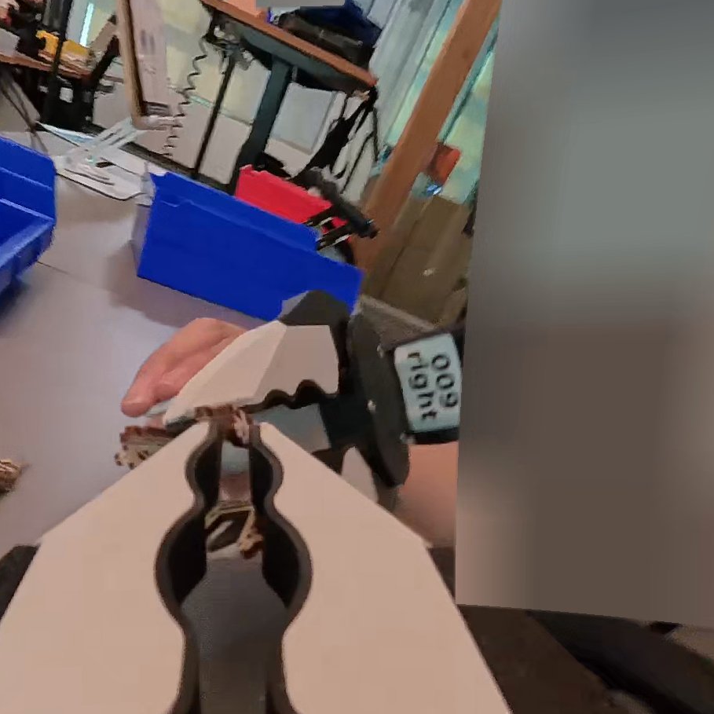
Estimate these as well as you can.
Query: The spot at (383, 437) closer than the spot at (78, 450)?
Result: yes
Query: 0.1 m: is the spot at (217, 692) farther than that from the camera?
Result: yes
Query: What depth would a depth sensor at the camera report for the spot at (472, 31)? In m, please.
Result: 3.892
Query: How far is the spot at (217, 692) located from the spot at (472, 31)? In m, please.
Result: 4.077
